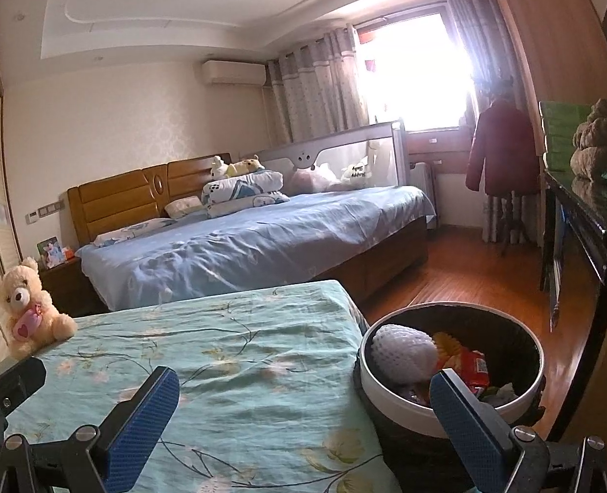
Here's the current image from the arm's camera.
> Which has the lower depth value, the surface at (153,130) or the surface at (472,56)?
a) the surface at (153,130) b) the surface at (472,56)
b) the surface at (472,56)
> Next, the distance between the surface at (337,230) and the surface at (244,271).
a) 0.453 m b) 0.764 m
a) 0.453 m
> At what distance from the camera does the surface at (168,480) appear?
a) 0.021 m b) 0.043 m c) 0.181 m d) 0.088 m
c) 0.181 m
